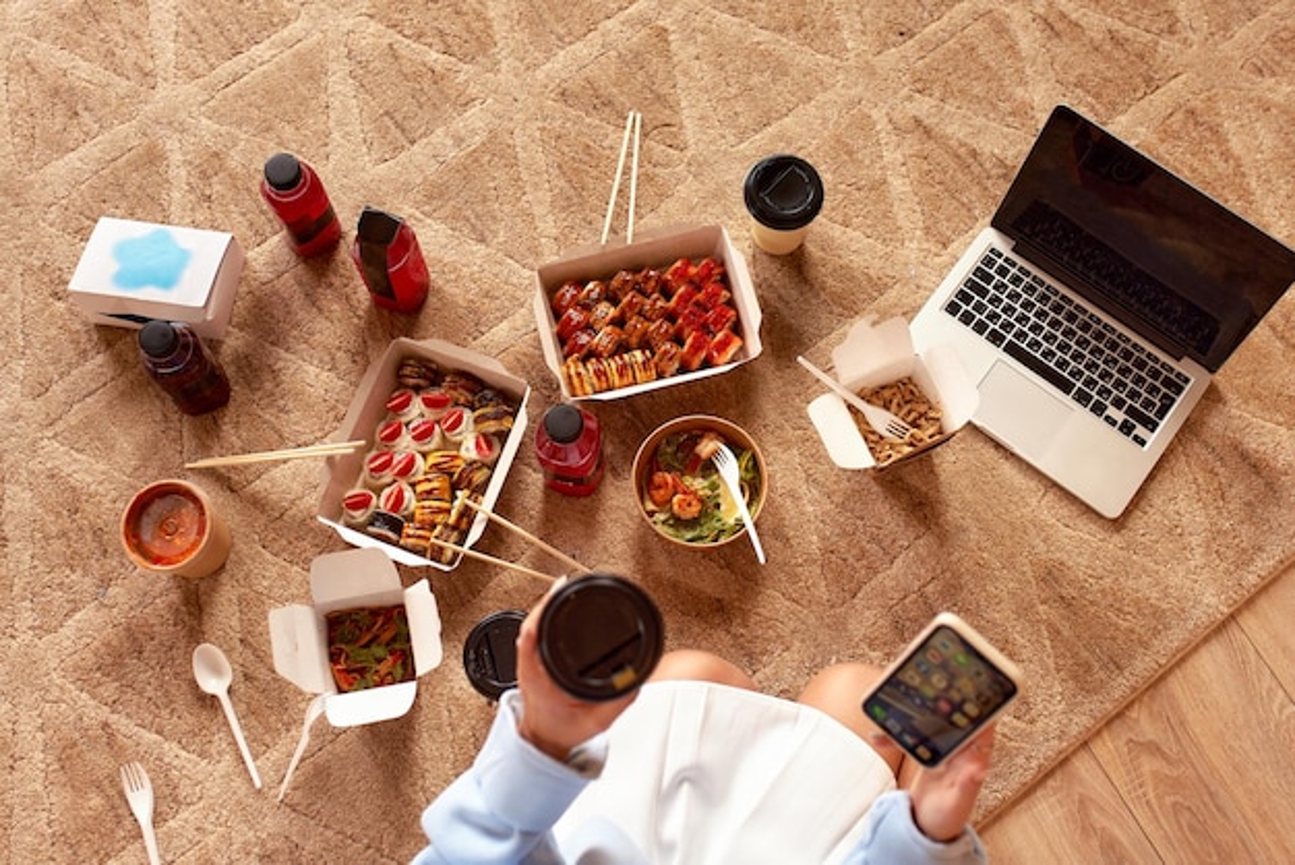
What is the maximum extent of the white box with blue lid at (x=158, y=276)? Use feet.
0.6
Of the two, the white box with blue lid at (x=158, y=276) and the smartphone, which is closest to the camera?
smartphone
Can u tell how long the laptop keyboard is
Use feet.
0.9
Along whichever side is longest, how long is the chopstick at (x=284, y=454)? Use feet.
0.6
